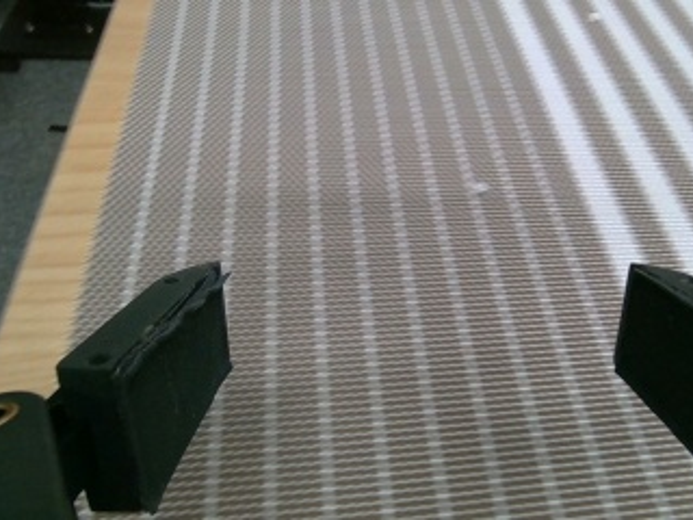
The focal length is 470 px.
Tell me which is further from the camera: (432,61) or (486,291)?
(432,61)

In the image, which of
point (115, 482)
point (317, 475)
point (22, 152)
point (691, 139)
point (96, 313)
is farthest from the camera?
point (22, 152)

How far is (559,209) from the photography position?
0.483 ft

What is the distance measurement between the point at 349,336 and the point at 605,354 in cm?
6.9

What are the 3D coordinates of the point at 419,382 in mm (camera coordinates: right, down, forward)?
(19, 31, 118)

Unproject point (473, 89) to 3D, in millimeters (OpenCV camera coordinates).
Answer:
(49, -65, 177)

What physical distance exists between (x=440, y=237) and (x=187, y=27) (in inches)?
5.35

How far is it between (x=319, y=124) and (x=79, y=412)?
0.409ft

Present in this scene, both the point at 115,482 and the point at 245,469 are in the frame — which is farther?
the point at 245,469

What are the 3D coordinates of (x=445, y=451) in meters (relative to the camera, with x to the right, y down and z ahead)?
(0.023, 0.045, 0.109)

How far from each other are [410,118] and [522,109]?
4.4cm

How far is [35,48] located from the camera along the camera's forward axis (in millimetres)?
1108

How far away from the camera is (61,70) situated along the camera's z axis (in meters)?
1.103

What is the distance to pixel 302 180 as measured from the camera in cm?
15.1

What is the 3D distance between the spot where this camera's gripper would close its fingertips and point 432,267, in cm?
2.4

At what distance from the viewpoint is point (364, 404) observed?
11.5 cm

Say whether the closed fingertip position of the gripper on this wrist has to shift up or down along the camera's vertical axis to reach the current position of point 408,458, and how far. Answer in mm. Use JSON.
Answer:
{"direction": "down", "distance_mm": 39}

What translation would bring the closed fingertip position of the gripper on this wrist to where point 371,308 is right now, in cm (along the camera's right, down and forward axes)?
(-1.1, 0.6, 1.6)

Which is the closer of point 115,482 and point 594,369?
point 115,482

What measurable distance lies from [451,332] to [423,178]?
5.4cm

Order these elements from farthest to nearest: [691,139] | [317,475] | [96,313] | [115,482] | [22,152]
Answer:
[22,152] > [691,139] > [96,313] > [317,475] > [115,482]

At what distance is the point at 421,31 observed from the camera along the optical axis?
19.6 cm

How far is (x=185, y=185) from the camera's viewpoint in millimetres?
150

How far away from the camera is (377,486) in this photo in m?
0.105

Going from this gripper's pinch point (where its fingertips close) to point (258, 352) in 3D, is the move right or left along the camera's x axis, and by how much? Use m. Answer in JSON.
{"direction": "left", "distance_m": 0.040}

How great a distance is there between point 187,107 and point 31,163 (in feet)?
3.199

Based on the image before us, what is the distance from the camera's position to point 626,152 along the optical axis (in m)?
0.161
